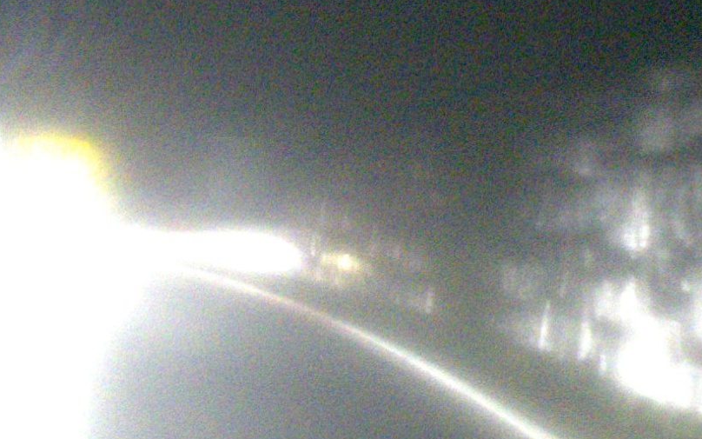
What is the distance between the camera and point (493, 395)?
949 inches

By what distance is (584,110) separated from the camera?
98.8 feet

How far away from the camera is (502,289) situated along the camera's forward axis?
3333 centimetres

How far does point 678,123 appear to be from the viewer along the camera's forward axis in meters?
23.3

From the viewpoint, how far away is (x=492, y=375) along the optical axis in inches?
1006

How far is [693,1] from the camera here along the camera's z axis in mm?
42952

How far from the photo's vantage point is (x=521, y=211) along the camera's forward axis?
3284cm

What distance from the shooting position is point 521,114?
33748 millimetres

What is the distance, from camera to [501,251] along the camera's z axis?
34.0 m

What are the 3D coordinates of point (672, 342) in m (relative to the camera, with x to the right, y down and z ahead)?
(2.40, 0.91, 22.19)

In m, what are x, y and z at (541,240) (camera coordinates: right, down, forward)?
(2.03, 0.22, 31.67)
